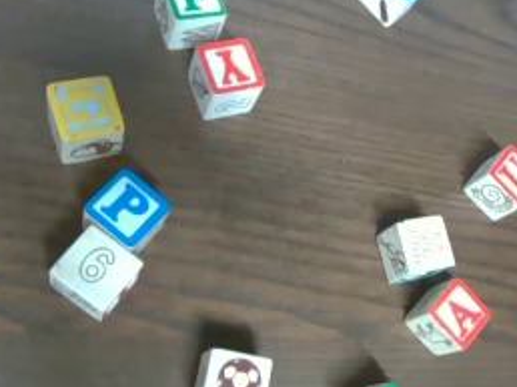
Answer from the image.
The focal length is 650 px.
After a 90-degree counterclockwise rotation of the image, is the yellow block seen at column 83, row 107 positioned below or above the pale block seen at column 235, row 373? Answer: Below
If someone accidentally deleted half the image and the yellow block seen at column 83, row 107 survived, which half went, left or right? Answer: Right
